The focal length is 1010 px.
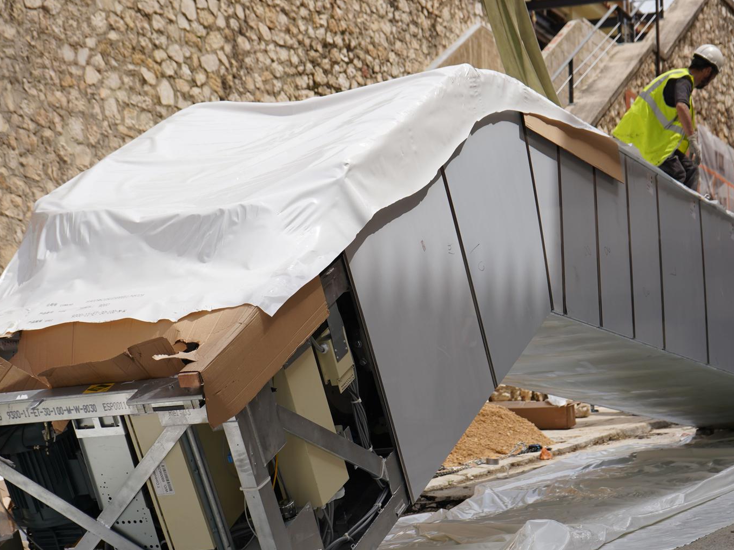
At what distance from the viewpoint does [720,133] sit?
1728cm

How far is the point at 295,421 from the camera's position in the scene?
12.2 feet

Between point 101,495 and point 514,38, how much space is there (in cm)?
573

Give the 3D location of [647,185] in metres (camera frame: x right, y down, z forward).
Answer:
(1.86, -0.59, 6.60)

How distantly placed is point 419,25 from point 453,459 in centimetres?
581

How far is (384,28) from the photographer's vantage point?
11.9 m

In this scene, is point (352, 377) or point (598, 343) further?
point (598, 343)

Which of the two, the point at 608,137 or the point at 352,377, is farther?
the point at 608,137

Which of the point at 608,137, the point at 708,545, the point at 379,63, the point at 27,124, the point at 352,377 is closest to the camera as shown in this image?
the point at 352,377

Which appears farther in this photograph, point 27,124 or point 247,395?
point 27,124

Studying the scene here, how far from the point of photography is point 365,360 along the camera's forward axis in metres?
4.18

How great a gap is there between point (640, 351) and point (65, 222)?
3763mm

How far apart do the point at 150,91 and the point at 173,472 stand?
583 cm

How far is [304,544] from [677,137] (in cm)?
532

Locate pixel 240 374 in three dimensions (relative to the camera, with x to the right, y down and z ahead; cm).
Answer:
(-41, 33, 334)

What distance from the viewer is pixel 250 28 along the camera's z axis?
32.8 feet

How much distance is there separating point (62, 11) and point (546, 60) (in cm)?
765

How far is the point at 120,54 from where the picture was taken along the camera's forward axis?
28.4ft

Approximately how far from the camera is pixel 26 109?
780 centimetres

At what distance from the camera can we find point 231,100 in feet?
32.7

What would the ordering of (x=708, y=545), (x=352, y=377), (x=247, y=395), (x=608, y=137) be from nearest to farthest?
(x=247, y=395)
(x=352, y=377)
(x=708, y=545)
(x=608, y=137)

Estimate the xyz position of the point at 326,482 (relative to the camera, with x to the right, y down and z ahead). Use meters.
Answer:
(-0.15, 0.80, 3.89)

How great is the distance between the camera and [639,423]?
11855mm
